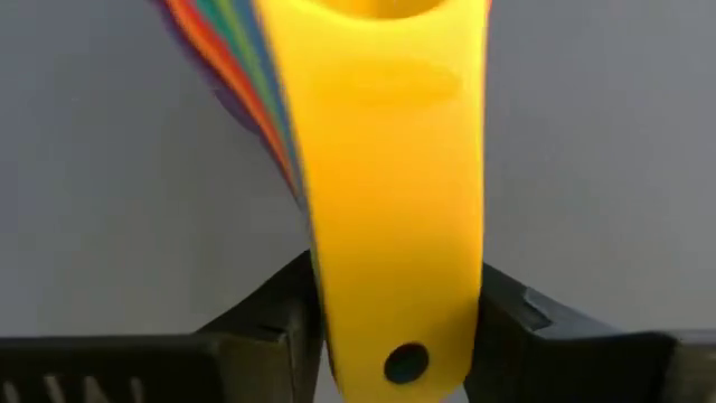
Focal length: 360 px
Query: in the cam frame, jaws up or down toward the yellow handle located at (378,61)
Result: Up
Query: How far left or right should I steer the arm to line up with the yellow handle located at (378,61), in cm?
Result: 0.7 cm to the left
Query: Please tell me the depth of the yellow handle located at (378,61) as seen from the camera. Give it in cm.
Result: 5.4 cm
